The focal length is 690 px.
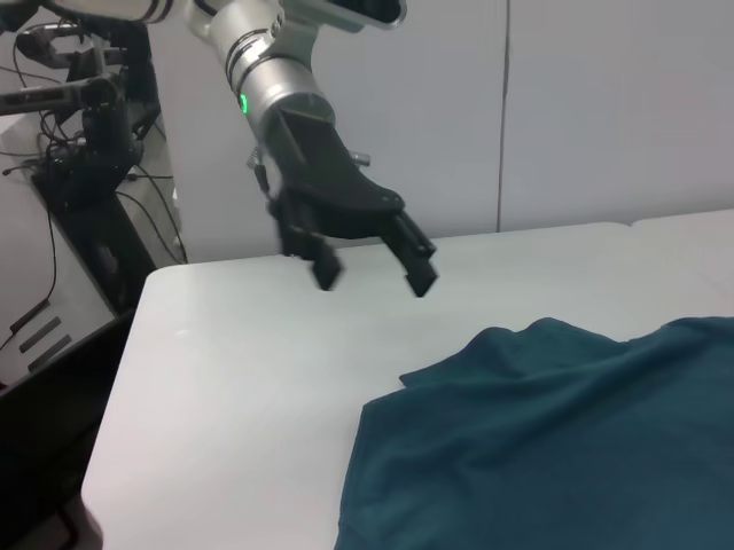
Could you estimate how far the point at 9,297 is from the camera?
143.0cm

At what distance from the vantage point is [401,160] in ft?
2.620

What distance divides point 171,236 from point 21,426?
0.954m

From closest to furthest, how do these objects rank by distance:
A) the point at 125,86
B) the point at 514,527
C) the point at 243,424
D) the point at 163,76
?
the point at 514,527 < the point at 243,424 < the point at 163,76 < the point at 125,86

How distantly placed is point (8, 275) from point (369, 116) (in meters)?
0.984

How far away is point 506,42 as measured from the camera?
2.445ft

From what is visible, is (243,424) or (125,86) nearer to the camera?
(243,424)

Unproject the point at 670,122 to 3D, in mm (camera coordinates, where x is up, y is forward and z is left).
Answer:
(179, 808, -341)

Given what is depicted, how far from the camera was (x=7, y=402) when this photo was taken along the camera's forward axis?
1.987ft

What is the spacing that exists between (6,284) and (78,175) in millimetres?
284

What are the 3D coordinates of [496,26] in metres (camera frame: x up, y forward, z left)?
(0.263, 0.735, -0.128)

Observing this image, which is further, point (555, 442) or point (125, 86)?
point (125, 86)

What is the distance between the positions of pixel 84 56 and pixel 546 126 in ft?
3.702

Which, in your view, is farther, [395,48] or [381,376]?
[395,48]

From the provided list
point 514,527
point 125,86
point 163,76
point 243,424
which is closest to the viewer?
point 514,527

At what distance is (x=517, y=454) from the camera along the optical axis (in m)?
0.480

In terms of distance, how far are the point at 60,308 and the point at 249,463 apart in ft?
3.725

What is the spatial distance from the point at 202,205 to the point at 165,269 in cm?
8.6

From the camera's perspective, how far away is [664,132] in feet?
2.670

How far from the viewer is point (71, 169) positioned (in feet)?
4.354

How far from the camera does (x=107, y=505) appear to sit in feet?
1.530

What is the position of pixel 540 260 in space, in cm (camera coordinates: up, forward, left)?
(1.8, 76.7, -18.4)

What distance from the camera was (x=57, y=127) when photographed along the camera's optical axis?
1297 millimetres
